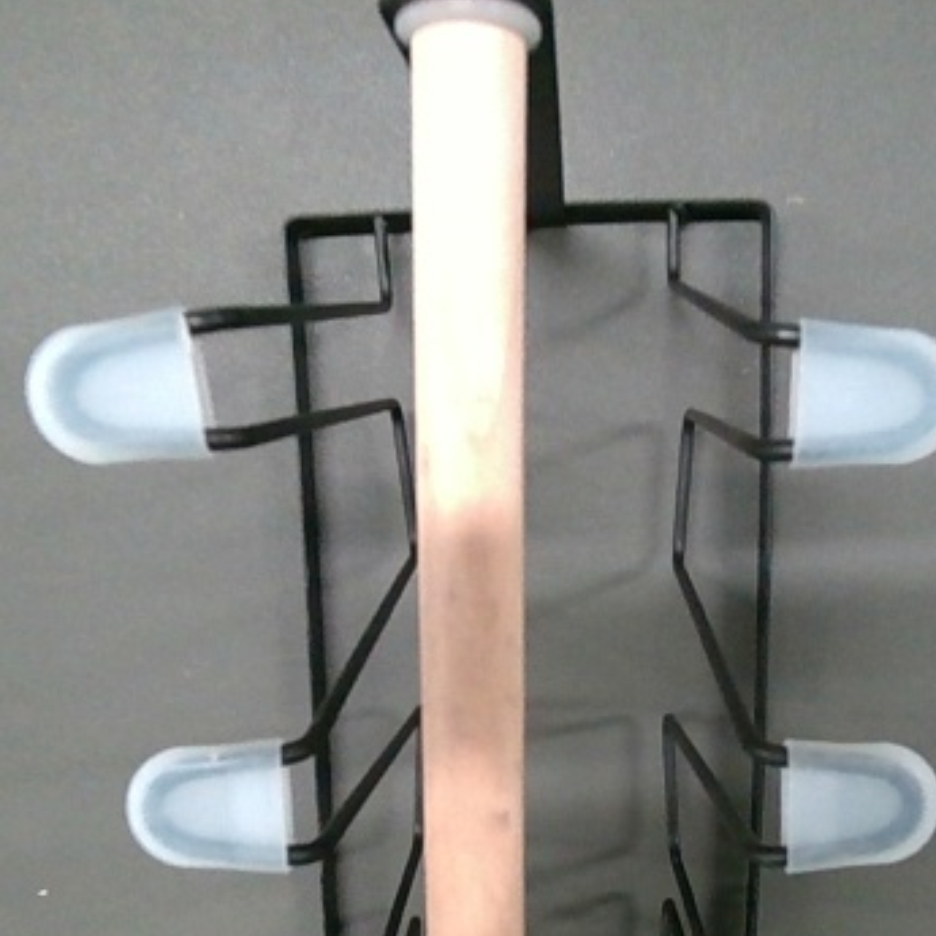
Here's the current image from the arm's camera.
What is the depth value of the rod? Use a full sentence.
The photo places the rod at a depth of 13.0 cm.
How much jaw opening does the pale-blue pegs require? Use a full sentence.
A grasp on the pale-blue pegs requires a jaw opening of about 2.5 cm.
